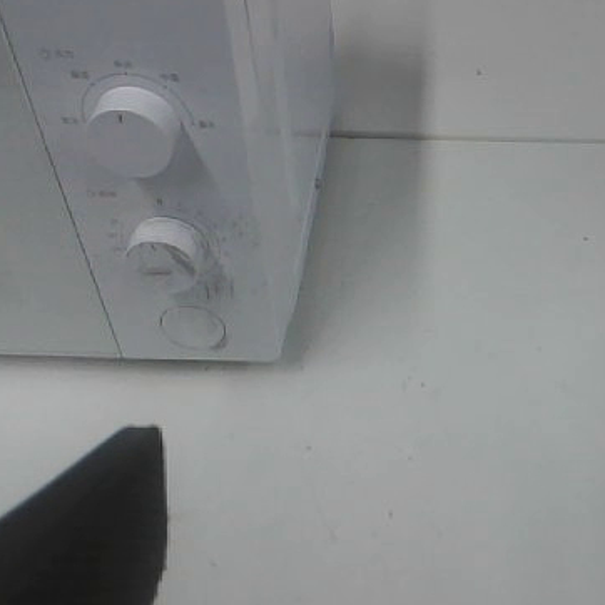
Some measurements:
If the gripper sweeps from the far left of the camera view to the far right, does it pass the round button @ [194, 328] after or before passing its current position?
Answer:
before
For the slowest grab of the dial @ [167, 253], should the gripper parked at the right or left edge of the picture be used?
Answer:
right
